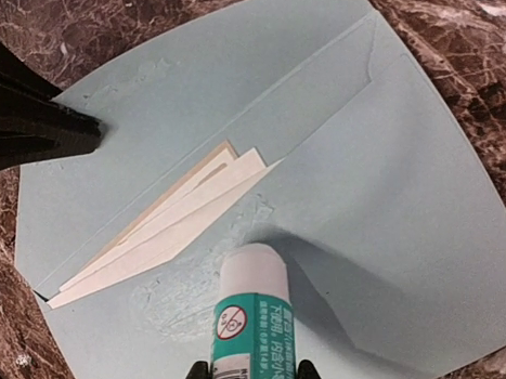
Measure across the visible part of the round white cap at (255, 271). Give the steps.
Physical span: about 2.0 cm
Edges: (220, 270), (286, 273)
Span in pixels = sqrt((286 - 220)^2 + (273 - 270)^2) = 66 px
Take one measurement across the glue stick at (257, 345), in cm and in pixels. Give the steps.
Physical span: about 2.1 cm
Edges: (213, 345), (294, 345)
Span in pixels = 294 - 213 = 81 px
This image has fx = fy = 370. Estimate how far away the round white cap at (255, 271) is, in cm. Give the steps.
Depth = focal length * physical span / span in pixels = 370 * 2.0 / 66 = 11.2 cm
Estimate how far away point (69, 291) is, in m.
0.168
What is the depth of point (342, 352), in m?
0.112
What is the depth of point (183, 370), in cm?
14.2
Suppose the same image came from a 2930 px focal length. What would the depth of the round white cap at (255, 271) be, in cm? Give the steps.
Depth = focal length * physical span / span in pixels = 2930 * 2.0 / 66 = 88.8 cm
